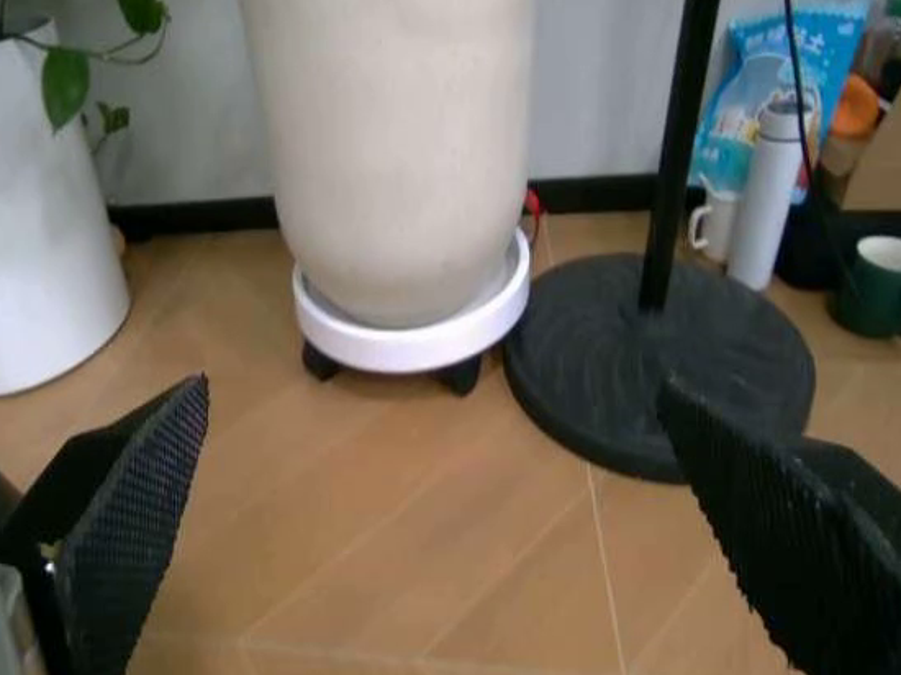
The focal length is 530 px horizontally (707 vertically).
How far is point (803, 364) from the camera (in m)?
0.716
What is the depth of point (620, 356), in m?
0.743
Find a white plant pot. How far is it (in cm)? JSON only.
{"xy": [390, 135], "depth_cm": 61.8}
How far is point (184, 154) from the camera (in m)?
1.249
